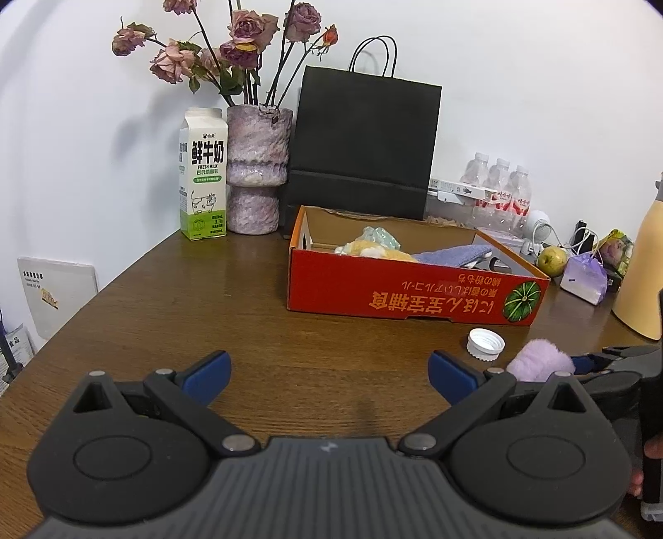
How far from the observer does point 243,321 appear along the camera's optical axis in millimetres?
307

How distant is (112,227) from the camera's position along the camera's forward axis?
0.658 meters

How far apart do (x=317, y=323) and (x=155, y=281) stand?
0.220 m

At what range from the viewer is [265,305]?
0.340m

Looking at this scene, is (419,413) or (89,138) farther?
(89,138)

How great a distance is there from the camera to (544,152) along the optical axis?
61.3 cm

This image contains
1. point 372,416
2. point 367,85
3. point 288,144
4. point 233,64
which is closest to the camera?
point 372,416

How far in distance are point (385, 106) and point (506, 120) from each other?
1.146ft

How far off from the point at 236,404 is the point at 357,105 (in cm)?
50.0

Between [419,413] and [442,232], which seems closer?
[419,413]

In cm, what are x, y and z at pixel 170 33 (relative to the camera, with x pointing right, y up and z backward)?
(-36.8, 56.2, -47.7)

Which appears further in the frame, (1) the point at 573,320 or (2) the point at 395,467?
(1) the point at 573,320

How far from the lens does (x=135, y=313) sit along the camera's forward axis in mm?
286

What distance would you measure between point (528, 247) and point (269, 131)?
0.652 metres

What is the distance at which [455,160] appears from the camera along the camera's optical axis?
24.88 inches

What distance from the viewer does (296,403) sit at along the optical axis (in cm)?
21.4

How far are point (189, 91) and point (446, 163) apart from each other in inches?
23.80

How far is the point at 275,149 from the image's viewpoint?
1.668 ft

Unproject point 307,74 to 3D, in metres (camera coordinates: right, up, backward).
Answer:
(-0.040, 0.360, -0.464)

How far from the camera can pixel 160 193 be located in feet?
2.078

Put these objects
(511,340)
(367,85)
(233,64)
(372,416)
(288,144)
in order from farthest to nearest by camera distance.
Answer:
(288,144)
(367,85)
(233,64)
(511,340)
(372,416)

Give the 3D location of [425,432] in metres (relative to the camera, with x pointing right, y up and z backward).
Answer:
(0.023, -0.037, -0.064)

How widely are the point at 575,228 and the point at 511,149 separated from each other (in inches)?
13.37
